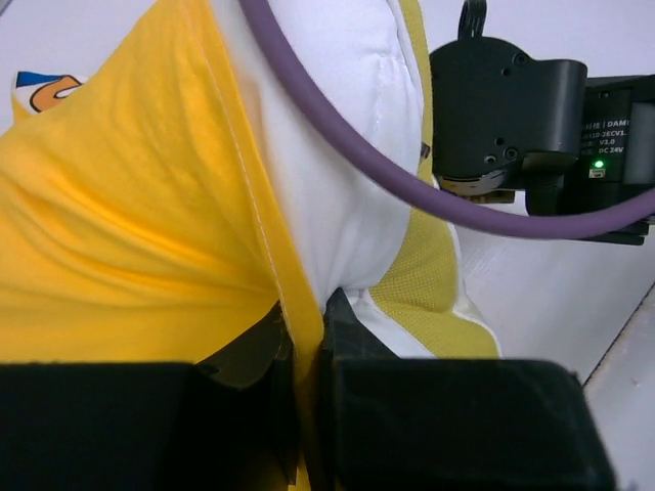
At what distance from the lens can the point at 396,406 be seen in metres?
0.032

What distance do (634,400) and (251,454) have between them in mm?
504

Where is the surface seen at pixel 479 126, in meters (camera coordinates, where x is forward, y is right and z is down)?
(0.155, 0.058, -0.049)

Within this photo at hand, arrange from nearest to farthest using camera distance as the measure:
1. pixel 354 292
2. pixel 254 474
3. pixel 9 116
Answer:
pixel 254 474 < pixel 354 292 < pixel 9 116

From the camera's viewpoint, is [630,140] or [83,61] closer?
[630,140]

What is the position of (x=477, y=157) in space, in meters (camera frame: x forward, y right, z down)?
(0.156, 0.058, -0.037)

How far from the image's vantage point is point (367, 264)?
14.4 cm

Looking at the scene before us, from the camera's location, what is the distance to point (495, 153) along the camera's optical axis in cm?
15.3

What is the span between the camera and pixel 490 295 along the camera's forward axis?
0.419 metres

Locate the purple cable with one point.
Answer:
(409, 184)

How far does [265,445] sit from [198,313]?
0.476ft

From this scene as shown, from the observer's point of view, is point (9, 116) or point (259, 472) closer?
point (259, 472)

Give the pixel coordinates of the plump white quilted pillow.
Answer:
(333, 220)

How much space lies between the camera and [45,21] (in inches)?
14.60

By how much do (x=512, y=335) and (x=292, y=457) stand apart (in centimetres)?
38.7

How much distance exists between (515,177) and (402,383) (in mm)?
173

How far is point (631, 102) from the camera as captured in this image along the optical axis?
18.1cm

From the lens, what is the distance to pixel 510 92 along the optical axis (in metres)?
0.149

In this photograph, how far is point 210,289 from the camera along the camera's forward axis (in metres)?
0.200
